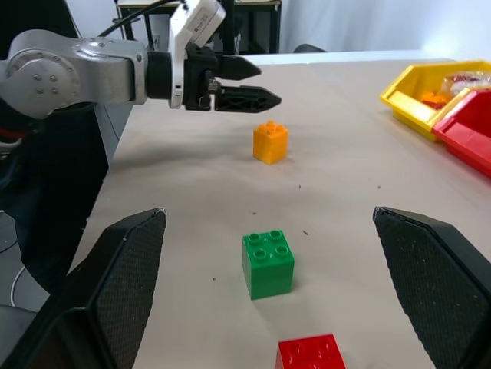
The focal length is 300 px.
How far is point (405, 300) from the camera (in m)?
0.084
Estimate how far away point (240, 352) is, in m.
0.187
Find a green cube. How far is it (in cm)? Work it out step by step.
Location: (267, 263)
Edge pixels: (262, 233), (275, 295)
Size in the image = √((275 − 262)² + (295 − 233)²) = 63 px
Physical size ≈ 4.6 cm
Depth = focal length × physical size / size in the image = 300 × 4.6 / 63 = 21.9 cm
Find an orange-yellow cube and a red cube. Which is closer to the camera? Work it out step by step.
Orange-yellow cube: at (269, 142), depth ≈ 34.9 cm
Red cube: at (311, 354), depth ≈ 15.4 cm
Comparison: 15.4 < 34.9
Closer: red cube
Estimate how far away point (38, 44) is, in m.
0.246
